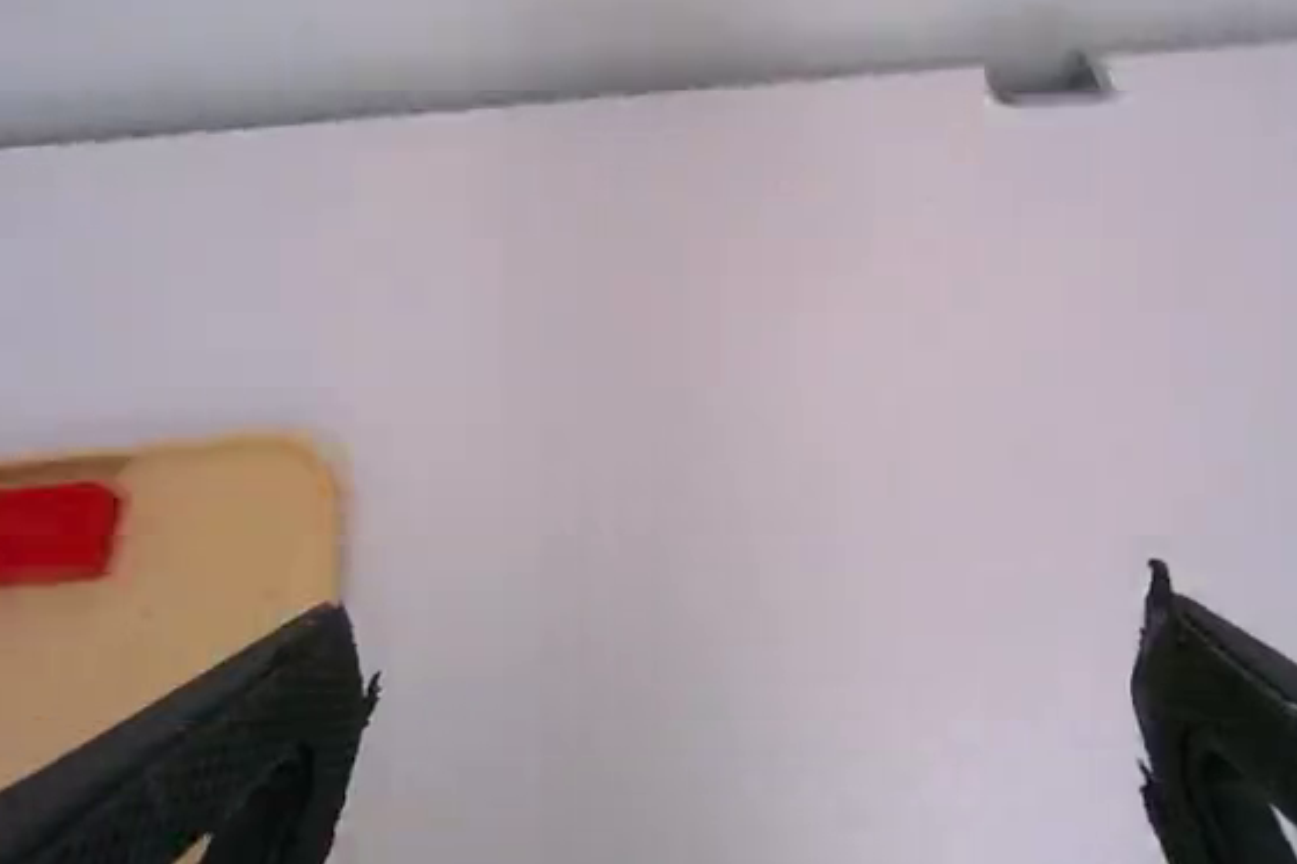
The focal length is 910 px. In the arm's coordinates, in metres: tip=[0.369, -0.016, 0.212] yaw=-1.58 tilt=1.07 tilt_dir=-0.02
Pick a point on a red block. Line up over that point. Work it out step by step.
Red block: at (47, 533)
Going straight down, the gripper lands at: (745, 857)
Gap right in the picture ~ -0.251 m
Gap up in the picture ~ 0.100 m
Picture right, in the arm's axes = (cos(yaw), sin(yaw)) = (cos(-1.58), sin(-1.58)) = (-0.009, -1.000)
Picture up, in the arm's axes = (-sin(yaw), cos(yaw)) = (1.000, -0.009)
Move = gap right * picture right + gap up * picture up = -0.251 * (-0.009, -1.000) + 0.100 * (1.000, -0.009) = (0.102, 0.250) m
Target = tip + move = (0.369, -0.016) + (0.102, 0.250) = (0.471, 0.234) m
Distance to move = sqrt(0.102**2 + 0.250**2) = 0.270 m
Already lined up (within 0.02 m)? 0.270 >= 0.02, so no
